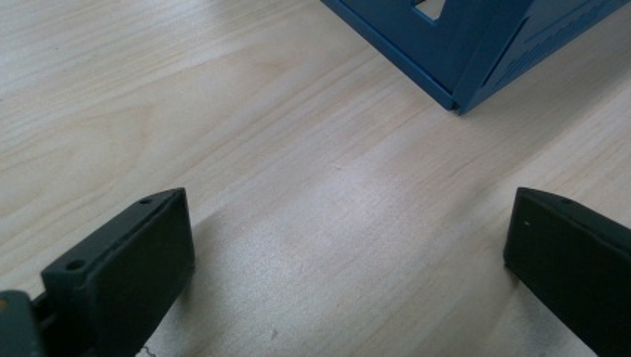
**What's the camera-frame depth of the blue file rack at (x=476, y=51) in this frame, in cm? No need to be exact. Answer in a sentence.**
The depth of the blue file rack at (x=476, y=51) is 10 cm.

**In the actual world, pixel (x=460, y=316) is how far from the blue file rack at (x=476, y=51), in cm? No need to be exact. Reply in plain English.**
Straight-line distance, pixel (x=460, y=316) to the blue file rack at (x=476, y=51): 8 cm.

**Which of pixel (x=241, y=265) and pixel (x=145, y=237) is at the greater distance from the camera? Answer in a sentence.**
From the camera's viewpoint, the farther of pixel (x=241, y=265) and pixel (x=145, y=237) is pixel (x=241, y=265).

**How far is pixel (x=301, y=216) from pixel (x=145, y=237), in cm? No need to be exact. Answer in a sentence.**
The distance separating pixel (x=301, y=216) and pixel (x=145, y=237) is roughly 5 cm.

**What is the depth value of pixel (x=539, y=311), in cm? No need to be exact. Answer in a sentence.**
The distance from the camera to pixel (x=539, y=311) is 9 cm.

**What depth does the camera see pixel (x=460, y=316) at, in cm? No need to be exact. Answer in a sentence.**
The distance from the camera to pixel (x=460, y=316) is 9 cm.

